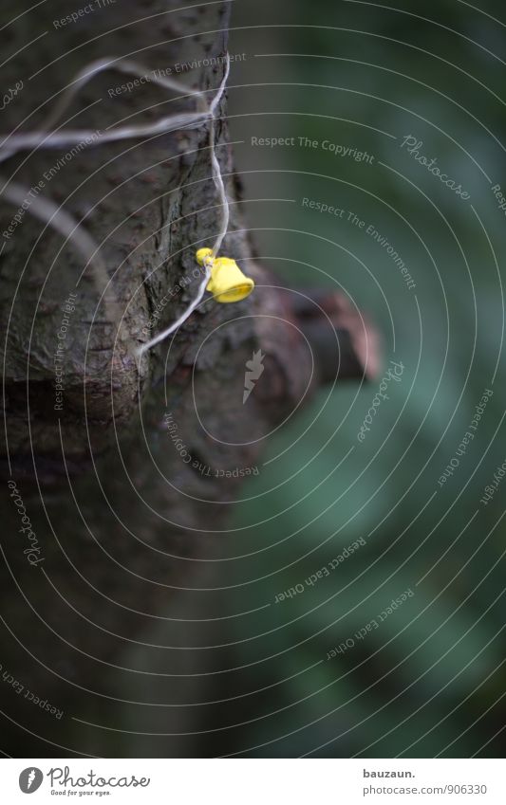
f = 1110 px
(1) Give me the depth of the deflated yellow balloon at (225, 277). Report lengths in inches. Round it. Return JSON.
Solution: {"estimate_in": 15}
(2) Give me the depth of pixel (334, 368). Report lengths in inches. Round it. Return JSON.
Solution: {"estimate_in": 21}
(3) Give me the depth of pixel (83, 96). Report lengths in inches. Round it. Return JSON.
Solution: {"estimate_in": 14}
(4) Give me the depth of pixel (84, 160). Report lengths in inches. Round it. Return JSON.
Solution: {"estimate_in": 14}
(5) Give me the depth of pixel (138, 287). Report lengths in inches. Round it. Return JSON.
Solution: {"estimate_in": 15}
